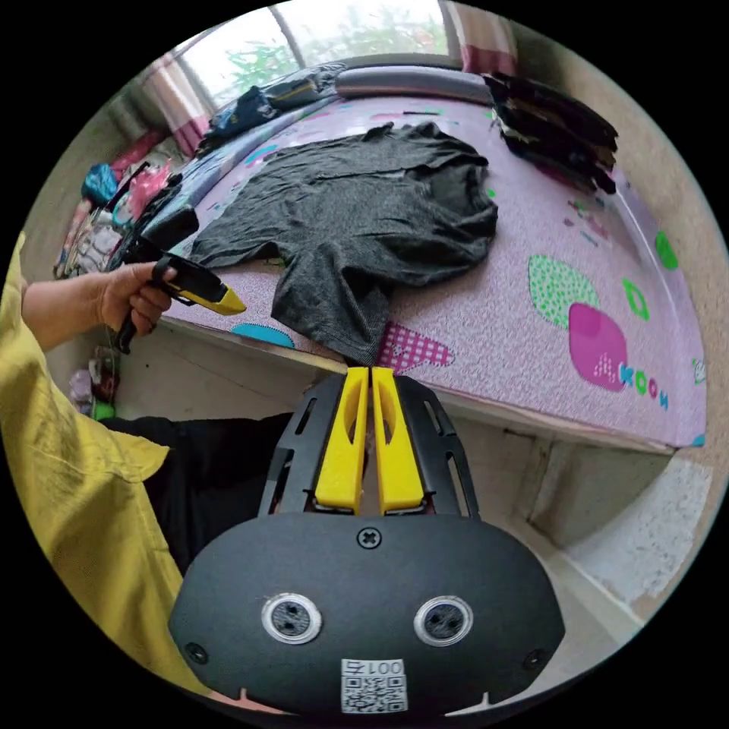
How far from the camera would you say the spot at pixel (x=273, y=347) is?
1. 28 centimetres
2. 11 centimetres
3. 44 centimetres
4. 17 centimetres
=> 1. 28 centimetres
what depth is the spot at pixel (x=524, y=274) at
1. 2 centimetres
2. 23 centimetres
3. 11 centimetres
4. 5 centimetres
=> 2. 23 centimetres
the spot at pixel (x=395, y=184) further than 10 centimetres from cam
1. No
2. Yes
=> 2. Yes
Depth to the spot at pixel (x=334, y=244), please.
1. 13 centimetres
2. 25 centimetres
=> 2. 25 centimetres
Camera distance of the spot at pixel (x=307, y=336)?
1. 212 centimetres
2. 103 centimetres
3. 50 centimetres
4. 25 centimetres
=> 4. 25 centimetres
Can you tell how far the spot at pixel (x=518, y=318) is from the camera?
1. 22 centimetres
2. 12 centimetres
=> 1. 22 centimetres
